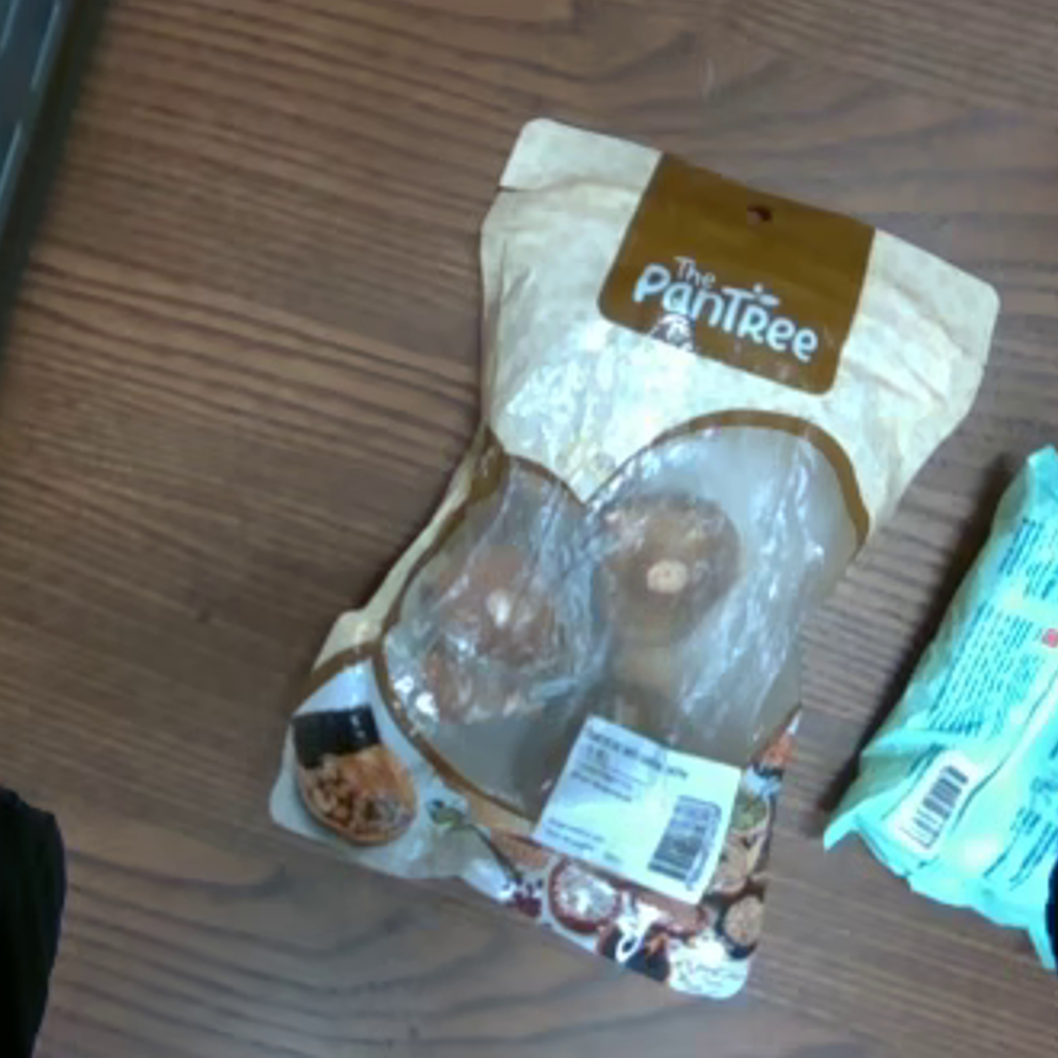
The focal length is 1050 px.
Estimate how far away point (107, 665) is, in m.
0.317
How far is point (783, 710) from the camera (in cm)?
28.5
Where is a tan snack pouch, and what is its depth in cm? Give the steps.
Location: (546, 719)
Opposite edges: (497, 900), (773, 195)
Size in the image = √((773 - 497)² + (900 - 195)²) = 757 px
Actual size ≈ 21.8 cm
Distance = focal length × actual size / size in the image = 1050 × 21.8 / 757 = 30.2 cm
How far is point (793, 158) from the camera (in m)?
0.323
